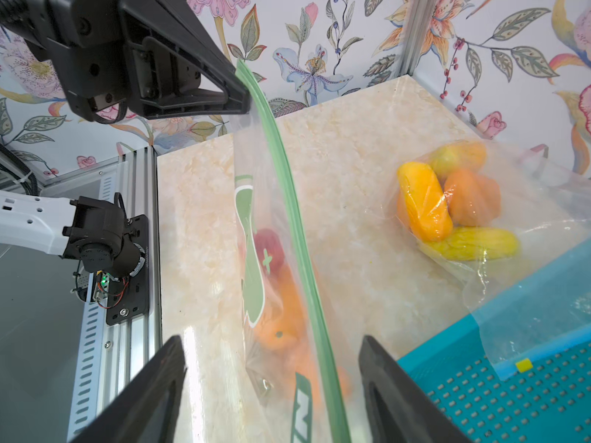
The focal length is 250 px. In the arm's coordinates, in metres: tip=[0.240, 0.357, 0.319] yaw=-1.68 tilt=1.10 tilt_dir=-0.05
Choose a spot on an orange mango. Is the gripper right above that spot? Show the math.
Orange mango: pixel (471, 191)
Spot straight below the gripper: (300, 391)
Gap right in the image ≈ 0.234 m
Gap up in the image ≈ 0.194 m
Image right, in the arm's axes = (cos(yaw), sin(yaw)) = (cos(-1.68), sin(-1.68)) = (-0.109, -0.994)
Image up, in the arm's axes = (-sin(yaw), cos(yaw)) = (0.994, -0.109)
Move = gap right · image right + gap up · image up = 0.234 · (-0.109, -0.994) + 0.194 · (0.994, -0.109) = (0.167, -0.254) m
New position = tip + move = (0.240, 0.357) + (0.167, -0.254) = (0.407, 0.103) m
Distance to move = √(0.167² + (-0.254)²) = 0.304 m
Lined up (within 0.02 m)? 0.304 ≥ 0.02, so no
